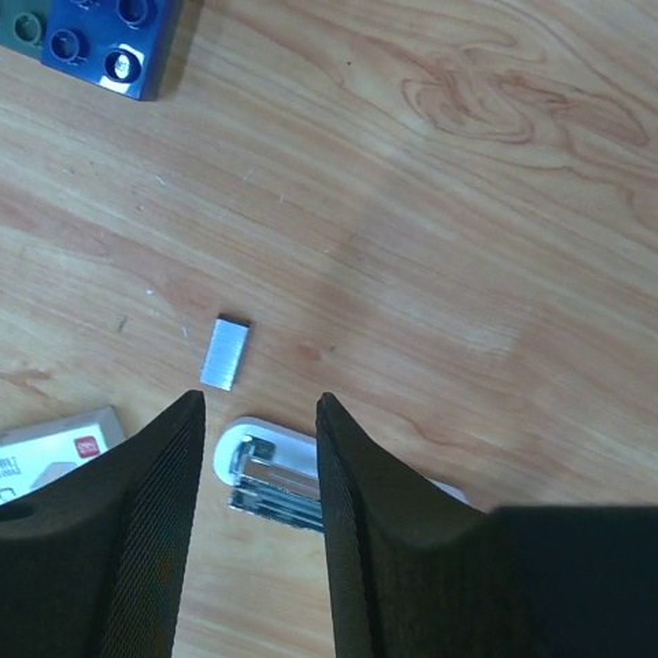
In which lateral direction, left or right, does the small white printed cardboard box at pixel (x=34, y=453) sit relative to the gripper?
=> left
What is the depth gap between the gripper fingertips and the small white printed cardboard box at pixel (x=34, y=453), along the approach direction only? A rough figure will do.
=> 3 centimetres
